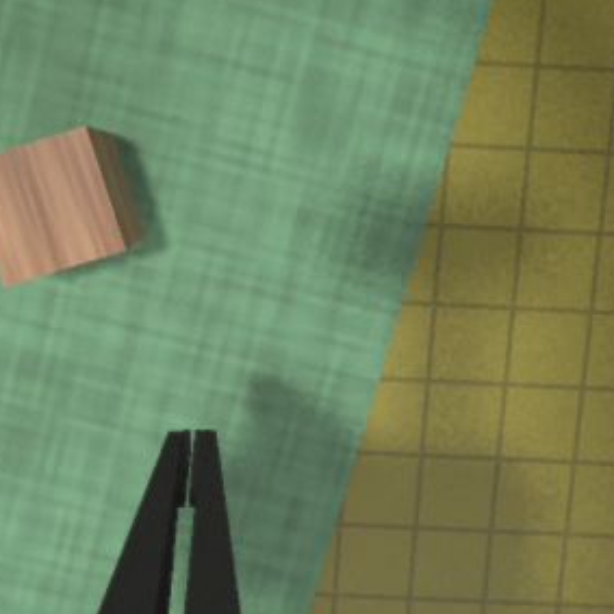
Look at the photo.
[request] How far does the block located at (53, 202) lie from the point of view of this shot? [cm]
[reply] From the viewpoint of this photo, the block located at (53, 202) is 16.4 centimetres away.
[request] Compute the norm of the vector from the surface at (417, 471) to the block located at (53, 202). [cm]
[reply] The distance of the surface at (417, 471) from the block located at (53, 202) is about 15.0 centimetres.
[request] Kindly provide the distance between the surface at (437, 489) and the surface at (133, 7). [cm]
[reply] From the surface at (437, 489) to the surface at (133, 7) it is 18.8 centimetres.
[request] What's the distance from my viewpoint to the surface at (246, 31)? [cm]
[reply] The surface at (246, 31) has a depth from the camera of 19.1 centimetres.
